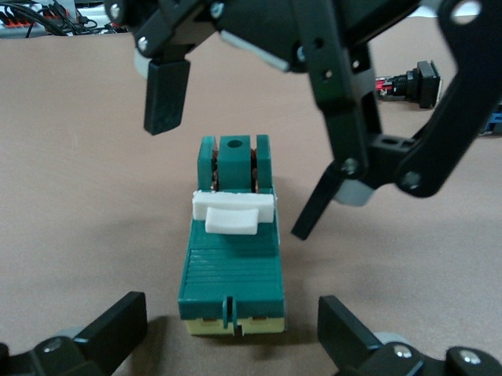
Please tell me how long the switch is.
(1) 4.3 in
(2) 8.0 in
(3) 15.0 in
1

the switch how wide
(1) 2.5 in
(2) 1.2 in
(3) 1.7 in
3

How far back from the lens is the cream-white handle?
(1) 2.8 in
(2) 5.4 in
2

